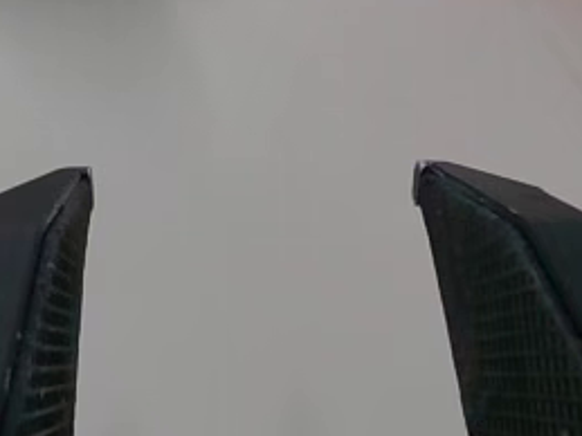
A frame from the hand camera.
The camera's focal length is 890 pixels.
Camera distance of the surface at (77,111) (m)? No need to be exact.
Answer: 0.29
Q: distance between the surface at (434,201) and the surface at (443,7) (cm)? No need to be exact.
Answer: 30
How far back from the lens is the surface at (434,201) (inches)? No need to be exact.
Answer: 4
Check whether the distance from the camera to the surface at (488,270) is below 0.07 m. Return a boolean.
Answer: False
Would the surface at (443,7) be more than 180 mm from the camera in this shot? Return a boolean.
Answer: True
